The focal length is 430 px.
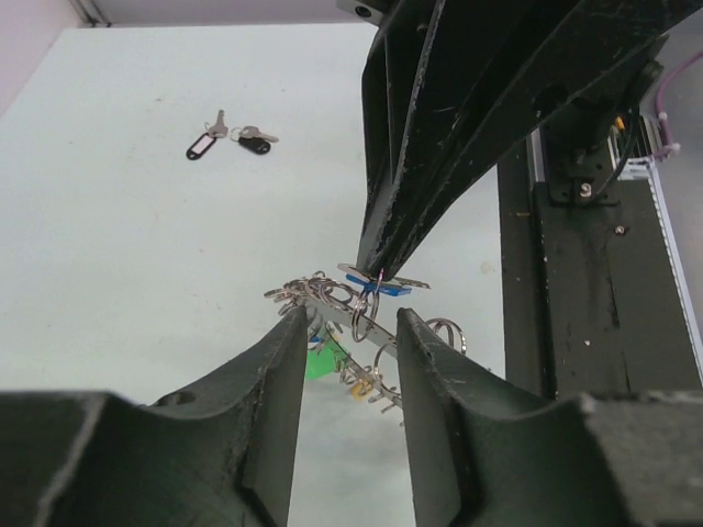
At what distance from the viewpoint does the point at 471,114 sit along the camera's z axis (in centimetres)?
11.6

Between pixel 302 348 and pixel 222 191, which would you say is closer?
pixel 302 348

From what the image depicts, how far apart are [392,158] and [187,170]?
0.471 meters

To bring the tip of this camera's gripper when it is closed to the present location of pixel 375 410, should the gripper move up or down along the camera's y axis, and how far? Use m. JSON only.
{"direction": "down", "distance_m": 0.109}

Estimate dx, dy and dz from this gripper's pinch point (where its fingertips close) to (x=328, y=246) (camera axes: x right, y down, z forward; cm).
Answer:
(-2.6, -4.0, 31.6)

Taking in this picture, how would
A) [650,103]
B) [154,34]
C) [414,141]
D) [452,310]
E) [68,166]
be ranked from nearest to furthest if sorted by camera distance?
[414,141]
[452,310]
[650,103]
[68,166]
[154,34]

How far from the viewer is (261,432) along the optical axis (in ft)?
0.251

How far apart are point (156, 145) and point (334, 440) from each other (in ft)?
1.458

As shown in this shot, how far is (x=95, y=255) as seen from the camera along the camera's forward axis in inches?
19.32

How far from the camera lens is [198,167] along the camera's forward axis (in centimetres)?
54.0

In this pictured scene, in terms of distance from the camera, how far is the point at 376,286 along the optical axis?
0.520 feet

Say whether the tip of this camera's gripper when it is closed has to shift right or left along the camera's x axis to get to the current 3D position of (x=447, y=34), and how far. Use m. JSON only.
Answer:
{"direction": "right", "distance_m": 0.024}

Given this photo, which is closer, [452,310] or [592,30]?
[592,30]

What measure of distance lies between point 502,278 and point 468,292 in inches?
1.53

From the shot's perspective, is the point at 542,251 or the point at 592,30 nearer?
the point at 592,30

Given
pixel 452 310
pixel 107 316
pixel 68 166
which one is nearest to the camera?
pixel 452 310

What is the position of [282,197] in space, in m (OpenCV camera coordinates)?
(-0.085, -0.082, 0.504)

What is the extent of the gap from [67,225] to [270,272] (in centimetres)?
27.2

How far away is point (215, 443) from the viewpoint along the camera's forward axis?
0.174 ft

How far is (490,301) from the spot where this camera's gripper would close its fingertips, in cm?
30.3

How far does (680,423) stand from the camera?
3.3 cm

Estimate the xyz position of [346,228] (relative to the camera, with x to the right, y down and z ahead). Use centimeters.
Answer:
(-1.0, -4.2, 47.5)

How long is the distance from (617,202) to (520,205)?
3.81 inches

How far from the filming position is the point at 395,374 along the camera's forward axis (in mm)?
391

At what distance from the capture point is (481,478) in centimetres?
5.8

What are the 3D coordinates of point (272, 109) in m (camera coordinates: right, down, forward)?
(-0.111, -0.213, 0.578)

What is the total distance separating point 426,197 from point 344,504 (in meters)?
0.302
